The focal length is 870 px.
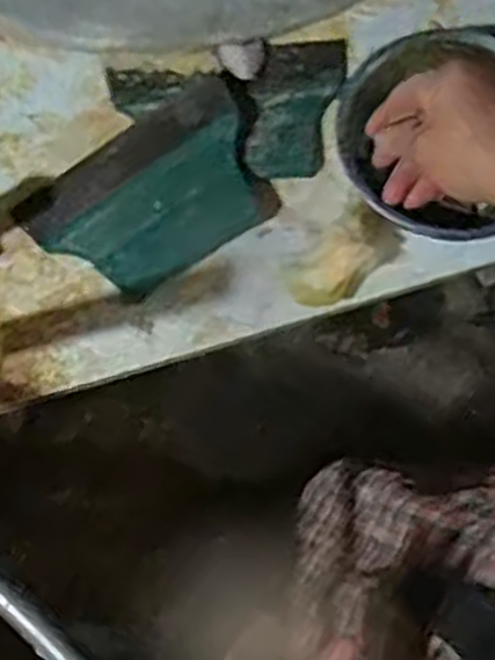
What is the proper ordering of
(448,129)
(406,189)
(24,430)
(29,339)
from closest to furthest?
(448,129), (406,189), (29,339), (24,430)

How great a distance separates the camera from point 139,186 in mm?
693

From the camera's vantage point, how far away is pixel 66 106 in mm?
727

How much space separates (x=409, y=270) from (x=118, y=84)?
28.5 centimetres

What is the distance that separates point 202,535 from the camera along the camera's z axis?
1.040 m

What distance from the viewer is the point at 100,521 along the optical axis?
0.967 meters

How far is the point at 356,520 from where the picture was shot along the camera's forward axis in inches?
29.29

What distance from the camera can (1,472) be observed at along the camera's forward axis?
92.7cm

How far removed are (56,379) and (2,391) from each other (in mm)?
43

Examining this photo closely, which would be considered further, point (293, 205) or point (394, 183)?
point (293, 205)

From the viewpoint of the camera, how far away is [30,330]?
2.203ft

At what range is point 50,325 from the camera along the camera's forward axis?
67.5 centimetres

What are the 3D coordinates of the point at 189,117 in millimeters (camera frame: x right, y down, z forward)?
(-48, -172, 708)

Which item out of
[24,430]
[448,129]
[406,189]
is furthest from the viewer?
[24,430]

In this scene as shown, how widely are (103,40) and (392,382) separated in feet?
2.815

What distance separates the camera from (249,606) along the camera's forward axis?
100.5cm

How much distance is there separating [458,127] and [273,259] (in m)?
0.211

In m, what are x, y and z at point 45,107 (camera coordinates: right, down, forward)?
(-0.171, -0.188, 0.727)

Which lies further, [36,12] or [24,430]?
[24,430]

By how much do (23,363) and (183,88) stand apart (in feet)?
0.854

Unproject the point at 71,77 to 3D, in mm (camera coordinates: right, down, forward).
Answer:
(-151, -215, 734)

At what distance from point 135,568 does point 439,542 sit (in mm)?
458

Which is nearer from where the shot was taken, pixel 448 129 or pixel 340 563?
pixel 448 129
